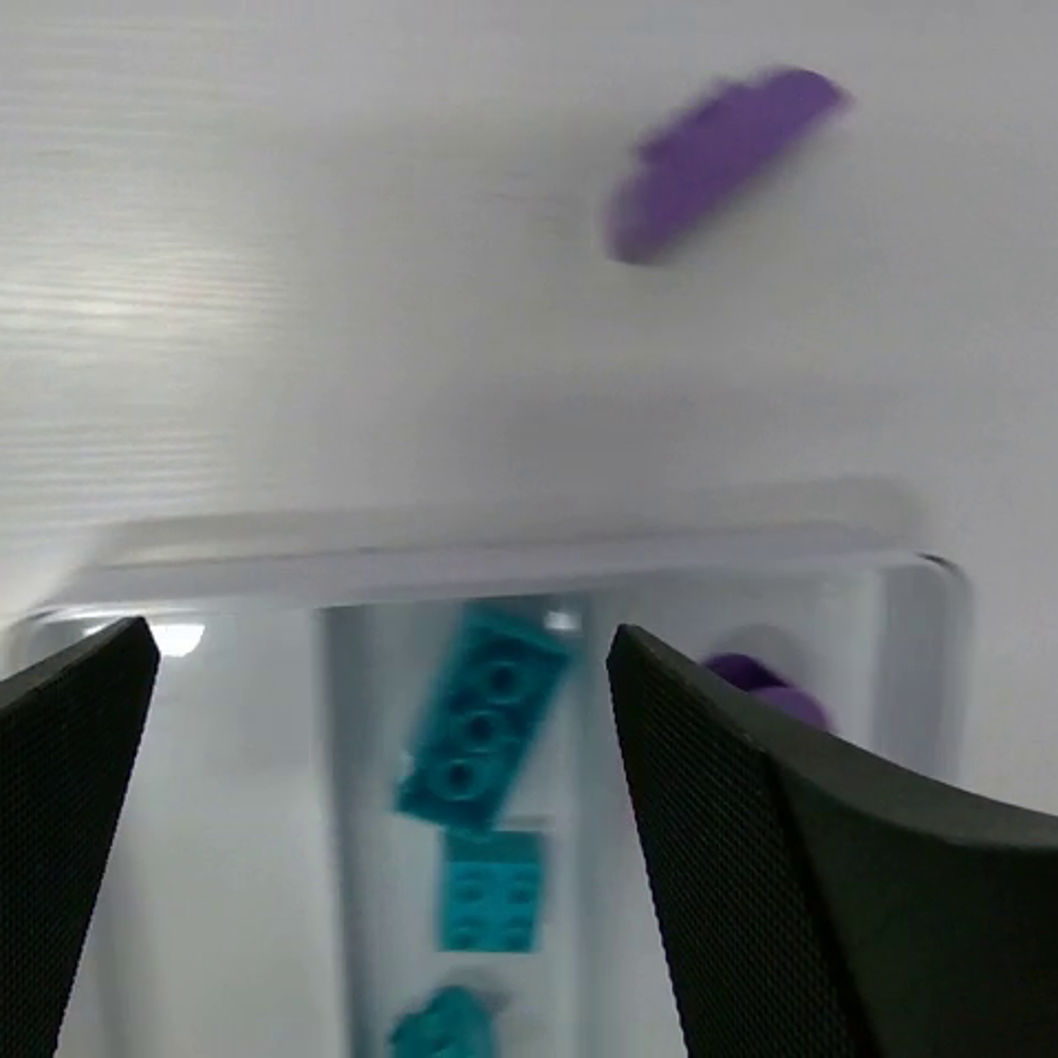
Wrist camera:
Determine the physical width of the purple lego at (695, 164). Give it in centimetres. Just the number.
2.5
